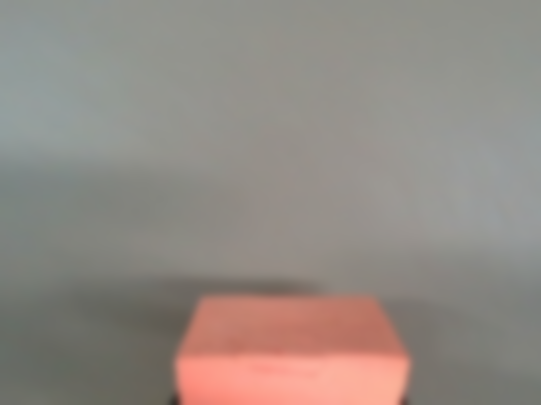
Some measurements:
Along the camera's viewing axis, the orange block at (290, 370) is 5.1 inches out.
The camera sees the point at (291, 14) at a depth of 8.6 inches.
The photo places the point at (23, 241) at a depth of 8.9 inches.
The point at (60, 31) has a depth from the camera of 8.8 inches.
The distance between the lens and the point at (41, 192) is 8.9 inches.
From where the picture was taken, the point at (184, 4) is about 8.7 inches away.
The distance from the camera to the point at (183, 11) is 8.7 inches.
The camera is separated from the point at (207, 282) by 8.8 inches.
